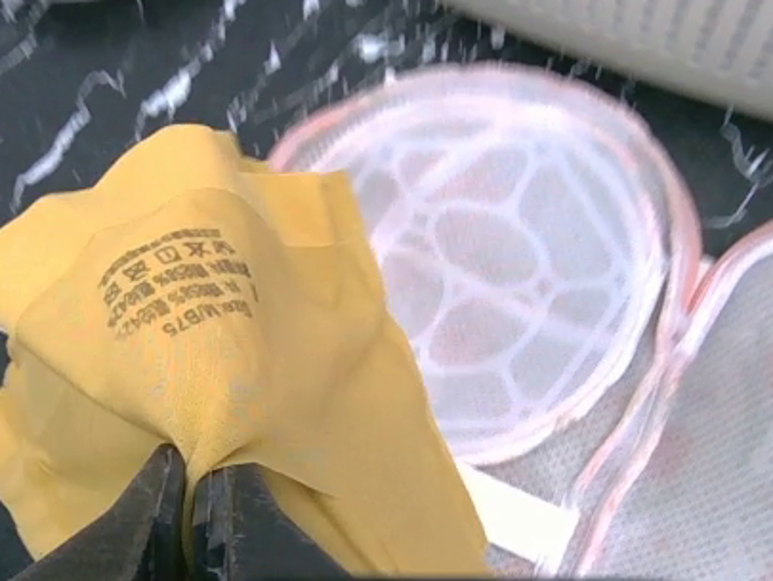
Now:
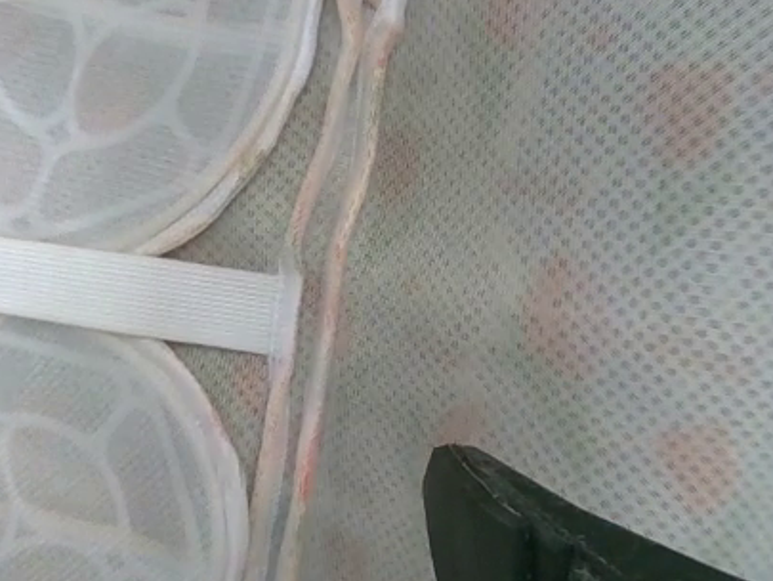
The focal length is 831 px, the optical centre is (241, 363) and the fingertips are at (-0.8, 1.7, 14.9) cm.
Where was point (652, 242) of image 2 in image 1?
out of view
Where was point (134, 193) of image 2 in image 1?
[465, 416]
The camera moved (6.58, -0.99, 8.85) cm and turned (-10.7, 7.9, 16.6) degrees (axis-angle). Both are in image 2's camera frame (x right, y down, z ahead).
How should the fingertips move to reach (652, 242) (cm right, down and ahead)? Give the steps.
In image 1: out of view, so can't triangulate
Depth by eye ~ 18.7 cm
Right of the camera = (x - centre x) * depth / focal length = (652 - 241) * 18.7 / 831 = 9.2 cm
Down from the camera = (y - centre y) * depth / focal length = (242 - 363) * 18.7 / 831 = -2.7 cm
From the fingertips = (right, down, depth) - fingertips = (9.2, -2.7, 18.7) - (-0.8, 1.7, 14.9) = (10.0, -4.4, 3.8) cm
Between the fingers? no
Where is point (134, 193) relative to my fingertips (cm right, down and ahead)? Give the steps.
In image 1: (465, 416)
Lens distortion: small
Without the rotation = (465, 416) rotated by (10.7, -7.9, -16.6) degrees = (332, 214)
Parallax in x = 332 - 134 = 198 px
Pixels from centre = 332 - 241 = 91 px
Depth = (focal length * move right - pixels from centre * move ahead) / parallax = (831 * 6.58 - 91 * 8.85) / 198 = (5467.98 - 805.35) / 198 = 4662.63 / 198 = 23.5 cm
Right of the camera = (x - centre x) * depth / focal length = (134 - 241) * 23.5 / 831 = -3.0 cm
Down from the camera = (y - centre y) * depth / focal length = (193 - 363) * 23.5 / 831 = -4.8 cm
From the fingertips = (right, down, depth) - fingertips = (-3.0, -4.8, 23.5) - (-0.8, 1.7, 14.9) = (-2.2, -6.5, 8.6) cm
Between the fingers? no
